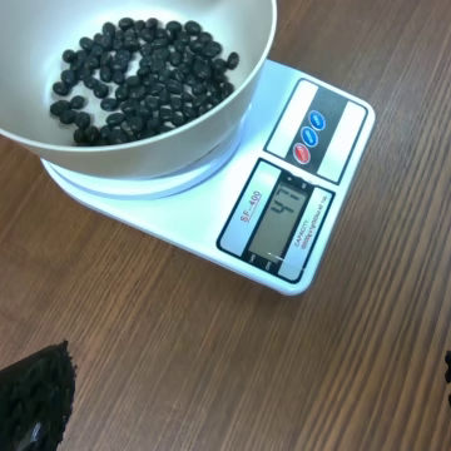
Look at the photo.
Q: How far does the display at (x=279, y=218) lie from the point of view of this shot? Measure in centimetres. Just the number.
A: 25.8
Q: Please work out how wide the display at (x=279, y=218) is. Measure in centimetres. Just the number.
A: 2.0
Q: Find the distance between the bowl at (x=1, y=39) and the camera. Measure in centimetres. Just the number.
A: 23.1
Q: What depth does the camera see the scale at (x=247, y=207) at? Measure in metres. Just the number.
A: 0.257
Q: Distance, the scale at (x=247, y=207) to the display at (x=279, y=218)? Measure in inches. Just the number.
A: 0.9
